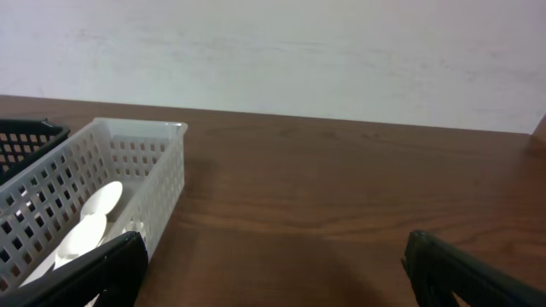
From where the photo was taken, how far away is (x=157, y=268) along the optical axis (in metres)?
0.28

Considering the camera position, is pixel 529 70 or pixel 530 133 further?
pixel 530 133

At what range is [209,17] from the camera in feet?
1.70

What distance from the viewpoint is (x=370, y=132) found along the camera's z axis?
1.863ft

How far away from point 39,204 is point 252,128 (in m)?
0.36

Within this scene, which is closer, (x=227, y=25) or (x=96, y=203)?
(x=96, y=203)

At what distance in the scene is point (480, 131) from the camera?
59.9 cm

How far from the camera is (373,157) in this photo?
0.48m

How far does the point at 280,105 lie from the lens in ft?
1.99

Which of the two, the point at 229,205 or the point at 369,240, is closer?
the point at 369,240

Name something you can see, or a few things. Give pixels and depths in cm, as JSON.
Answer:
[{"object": "white basket", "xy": [158, 170], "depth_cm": 27.8}]

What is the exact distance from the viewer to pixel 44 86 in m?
0.62

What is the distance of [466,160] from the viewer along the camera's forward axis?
49.0 centimetres

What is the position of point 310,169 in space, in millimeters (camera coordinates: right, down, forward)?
(63, 27, 442)

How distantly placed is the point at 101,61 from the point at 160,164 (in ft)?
1.41

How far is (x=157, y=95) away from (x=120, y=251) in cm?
58.8

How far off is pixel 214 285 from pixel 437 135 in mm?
535

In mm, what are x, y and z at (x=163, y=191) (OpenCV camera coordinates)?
(-120, 44, 310)
